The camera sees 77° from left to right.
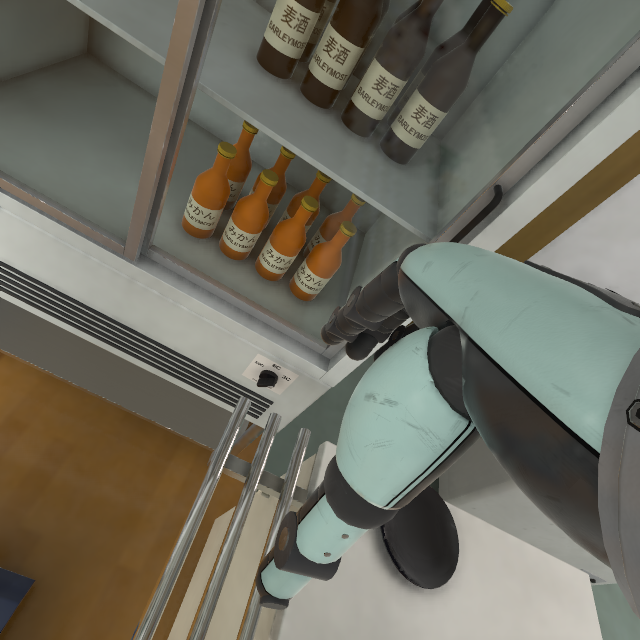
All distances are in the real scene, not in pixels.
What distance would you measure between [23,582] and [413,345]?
1201 mm

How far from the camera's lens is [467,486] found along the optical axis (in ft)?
5.078

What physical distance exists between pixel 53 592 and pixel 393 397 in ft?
4.220

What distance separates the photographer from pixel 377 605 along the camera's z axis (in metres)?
0.594

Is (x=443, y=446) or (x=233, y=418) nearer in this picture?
(x=443, y=446)

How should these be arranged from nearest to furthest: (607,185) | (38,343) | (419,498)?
(419,498)
(38,343)
(607,185)

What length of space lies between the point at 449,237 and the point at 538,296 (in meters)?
0.518

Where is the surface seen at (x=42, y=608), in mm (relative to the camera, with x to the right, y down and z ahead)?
(-662, 689, 952)

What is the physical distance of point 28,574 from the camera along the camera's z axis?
972mm

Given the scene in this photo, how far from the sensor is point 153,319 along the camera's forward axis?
2.625ft

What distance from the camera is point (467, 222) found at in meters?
0.539

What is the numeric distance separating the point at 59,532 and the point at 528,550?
3.705 feet

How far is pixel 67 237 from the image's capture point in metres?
0.695

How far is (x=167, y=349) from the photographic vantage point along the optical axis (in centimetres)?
85.5

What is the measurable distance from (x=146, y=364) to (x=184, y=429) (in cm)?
36.2

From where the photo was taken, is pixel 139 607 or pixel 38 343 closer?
pixel 139 607

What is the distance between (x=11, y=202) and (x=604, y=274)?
2087 millimetres

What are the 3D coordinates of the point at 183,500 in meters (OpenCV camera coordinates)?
(-0.420, 0.555, 1.226)

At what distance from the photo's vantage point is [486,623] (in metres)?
0.664

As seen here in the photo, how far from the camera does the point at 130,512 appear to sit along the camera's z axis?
1.143 metres

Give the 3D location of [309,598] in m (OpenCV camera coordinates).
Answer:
(-0.015, 0.387, 0.554)

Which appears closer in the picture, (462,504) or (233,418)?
(233,418)

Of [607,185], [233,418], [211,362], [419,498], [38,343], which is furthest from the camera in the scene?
[607,185]
